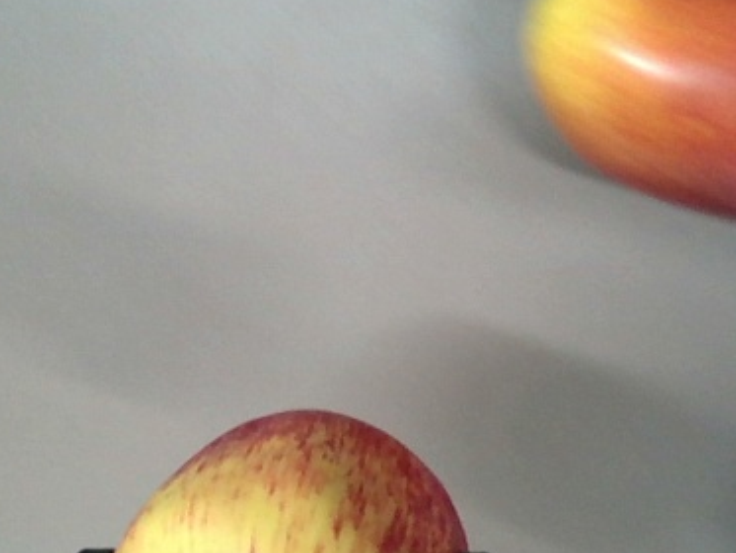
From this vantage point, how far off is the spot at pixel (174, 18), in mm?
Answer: 269 mm.
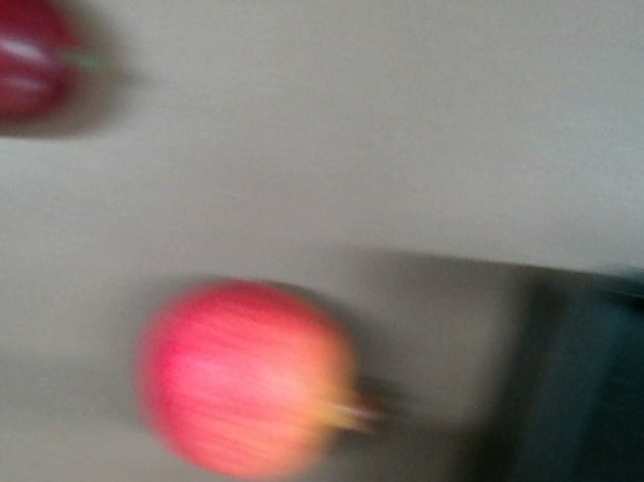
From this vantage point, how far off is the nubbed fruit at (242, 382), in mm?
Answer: 246 mm.
